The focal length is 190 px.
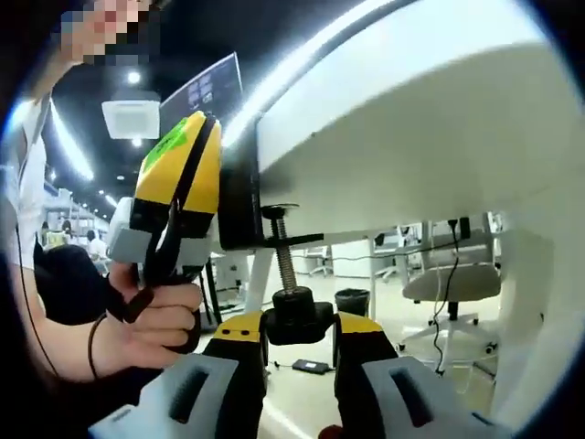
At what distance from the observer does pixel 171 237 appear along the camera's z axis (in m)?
0.101

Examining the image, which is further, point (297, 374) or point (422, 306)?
point (422, 306)

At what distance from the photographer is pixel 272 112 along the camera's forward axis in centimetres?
6.3

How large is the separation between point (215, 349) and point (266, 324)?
0.113 feet

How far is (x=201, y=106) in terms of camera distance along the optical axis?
745 mm

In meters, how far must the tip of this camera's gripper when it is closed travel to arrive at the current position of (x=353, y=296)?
1.255

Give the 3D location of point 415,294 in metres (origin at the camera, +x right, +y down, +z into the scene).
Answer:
(0.522, 0.346, 0.734)

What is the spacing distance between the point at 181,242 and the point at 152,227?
0.023 meters

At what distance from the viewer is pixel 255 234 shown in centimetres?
6.7

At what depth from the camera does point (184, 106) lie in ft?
2.501

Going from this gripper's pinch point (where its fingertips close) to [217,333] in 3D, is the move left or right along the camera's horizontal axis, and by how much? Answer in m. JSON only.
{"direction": "left", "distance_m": 0.051}

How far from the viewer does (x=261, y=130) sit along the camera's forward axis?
69 millimetres

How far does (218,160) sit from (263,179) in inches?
1.10

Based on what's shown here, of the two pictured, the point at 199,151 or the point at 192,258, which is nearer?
the point at 199,151

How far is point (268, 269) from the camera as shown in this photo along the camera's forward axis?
582 mm

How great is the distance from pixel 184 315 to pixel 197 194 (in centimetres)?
9.5

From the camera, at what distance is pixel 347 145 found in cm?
5.2

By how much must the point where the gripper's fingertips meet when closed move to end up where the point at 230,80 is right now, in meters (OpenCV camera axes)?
(-0.338, -0.693, 0.549)

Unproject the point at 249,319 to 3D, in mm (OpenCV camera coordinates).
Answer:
(-27, 52, 90)

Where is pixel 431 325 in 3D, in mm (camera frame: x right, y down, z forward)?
(888, 721, 959)

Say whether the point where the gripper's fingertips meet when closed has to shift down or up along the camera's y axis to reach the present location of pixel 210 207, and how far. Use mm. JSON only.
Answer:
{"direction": "up", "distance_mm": 62}

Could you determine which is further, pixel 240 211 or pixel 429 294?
pixel 429 294

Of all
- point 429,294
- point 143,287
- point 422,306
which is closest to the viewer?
point 143,287

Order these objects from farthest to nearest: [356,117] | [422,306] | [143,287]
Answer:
[422,306] → [143,287] → [356,117]

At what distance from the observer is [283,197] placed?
0.096 m

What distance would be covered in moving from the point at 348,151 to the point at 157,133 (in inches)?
130.26
